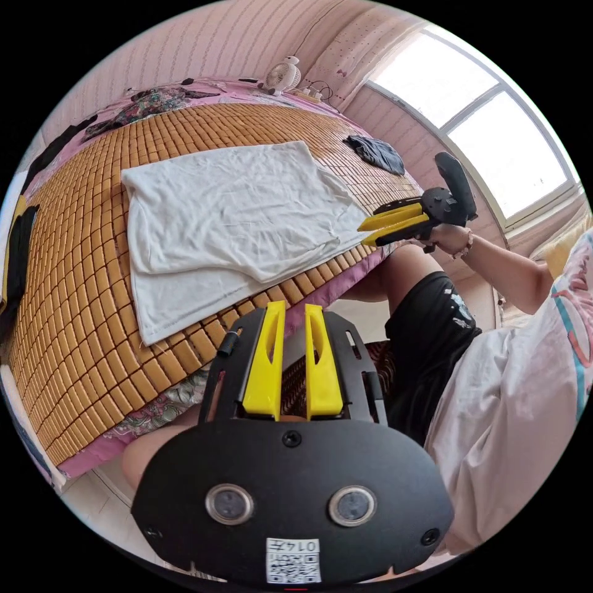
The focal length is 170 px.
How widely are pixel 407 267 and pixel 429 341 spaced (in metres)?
0.221

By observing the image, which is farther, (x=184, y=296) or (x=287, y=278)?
(x=287, y=278)

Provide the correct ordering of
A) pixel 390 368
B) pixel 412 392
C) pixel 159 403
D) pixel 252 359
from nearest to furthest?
pixel 252 359, pixel 159 403, pixel 412 392, pixel 390 368

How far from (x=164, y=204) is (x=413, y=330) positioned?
0.566 meters

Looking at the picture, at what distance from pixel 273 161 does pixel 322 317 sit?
462mm

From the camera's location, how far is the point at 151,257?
0.647 feet

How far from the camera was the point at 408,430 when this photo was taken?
9.15 inches

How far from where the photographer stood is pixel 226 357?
0.078m

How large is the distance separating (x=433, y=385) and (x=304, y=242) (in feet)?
1.232

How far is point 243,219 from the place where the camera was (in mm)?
283

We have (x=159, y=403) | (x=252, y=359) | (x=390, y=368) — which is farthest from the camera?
(x=390, y=368)

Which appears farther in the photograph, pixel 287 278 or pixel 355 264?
pixel 355 264

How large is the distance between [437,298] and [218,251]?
46.0 centimetres

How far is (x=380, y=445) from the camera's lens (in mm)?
41

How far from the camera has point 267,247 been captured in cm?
28.6

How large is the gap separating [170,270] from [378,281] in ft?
1.858

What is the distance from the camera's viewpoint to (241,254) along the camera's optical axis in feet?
0.857

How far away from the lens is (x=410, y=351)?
1.103 ft

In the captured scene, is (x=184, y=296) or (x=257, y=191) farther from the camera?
(x=257, y=191)

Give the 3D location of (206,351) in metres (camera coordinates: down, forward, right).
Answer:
(0.068, 0.212, -0.127)

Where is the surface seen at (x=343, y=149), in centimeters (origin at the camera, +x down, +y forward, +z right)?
(-65.7, 56.5, 19.2)

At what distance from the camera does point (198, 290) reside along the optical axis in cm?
22.5

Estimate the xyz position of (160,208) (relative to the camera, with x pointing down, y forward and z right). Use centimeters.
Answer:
(-16.3, 21.8, -24.2)
